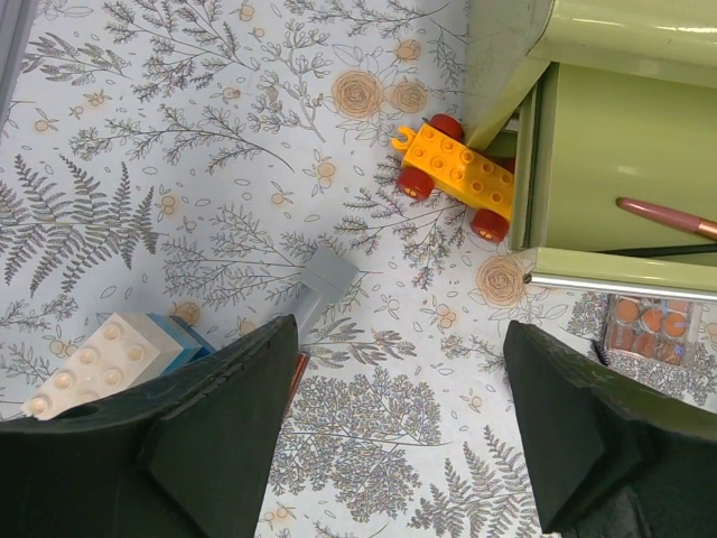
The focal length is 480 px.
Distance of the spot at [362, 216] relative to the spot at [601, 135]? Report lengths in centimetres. 17.3 centimetres
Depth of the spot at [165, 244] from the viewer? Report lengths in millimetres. 361 millimetres
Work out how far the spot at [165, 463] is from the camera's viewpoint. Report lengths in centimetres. 7.2 centimetres
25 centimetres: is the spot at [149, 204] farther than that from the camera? Yep
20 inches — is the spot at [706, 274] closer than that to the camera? Yep
